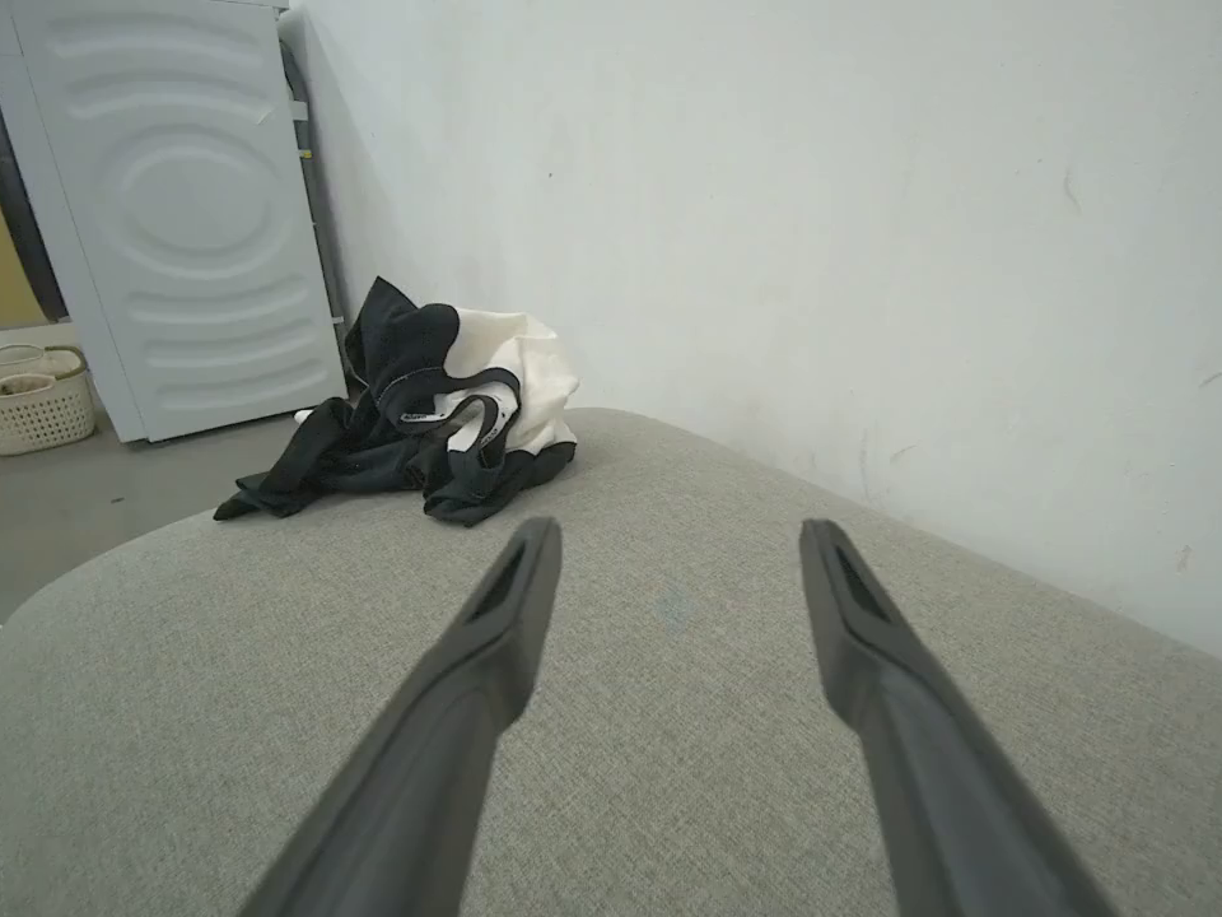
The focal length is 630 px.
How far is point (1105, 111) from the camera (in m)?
0.397
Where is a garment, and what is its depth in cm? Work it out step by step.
Location: (457, 434)
Opposite edges: (395, 489), (399, 290)
Apparent size = sqrt((399 - 395)^2 + (489 - 290)^2) = 199 px
Physical size ≈ 14.1 cm
Distance from the camera = focal length * physical size / apparent size = 630 * 14.1 / 199 = 44.6 cm
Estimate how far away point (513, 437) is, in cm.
44.7
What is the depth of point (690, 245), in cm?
69.6
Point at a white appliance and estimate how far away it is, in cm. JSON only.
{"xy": [140, 80], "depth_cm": 115.3}
